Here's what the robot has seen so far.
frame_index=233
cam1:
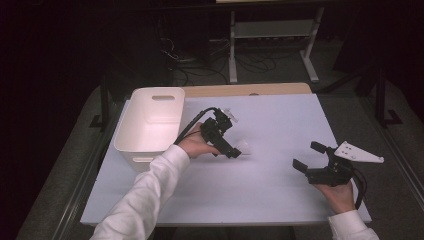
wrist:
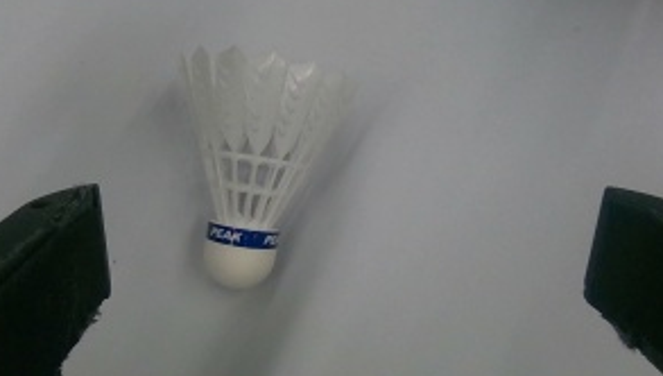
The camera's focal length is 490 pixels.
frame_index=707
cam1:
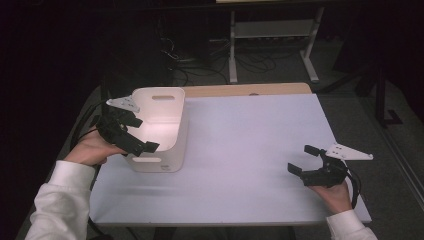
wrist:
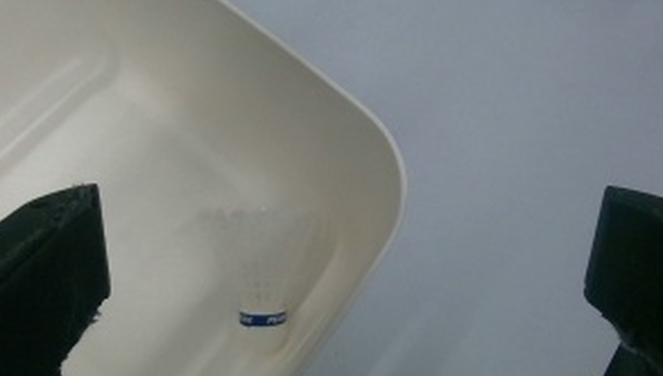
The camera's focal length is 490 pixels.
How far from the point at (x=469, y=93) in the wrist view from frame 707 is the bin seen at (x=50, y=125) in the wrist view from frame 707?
0.284 metres.
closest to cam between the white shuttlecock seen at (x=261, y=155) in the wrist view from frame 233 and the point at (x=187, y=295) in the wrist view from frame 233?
The white shuttlecock seen at (x=261, y=155) in the wrist view from frame 233.
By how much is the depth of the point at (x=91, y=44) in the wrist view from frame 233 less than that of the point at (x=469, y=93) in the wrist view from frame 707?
0.143 metres.
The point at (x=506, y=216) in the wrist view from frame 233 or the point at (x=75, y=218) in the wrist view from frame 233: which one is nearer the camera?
The point at (x=75, y=218) in the wrist view from frame 233.
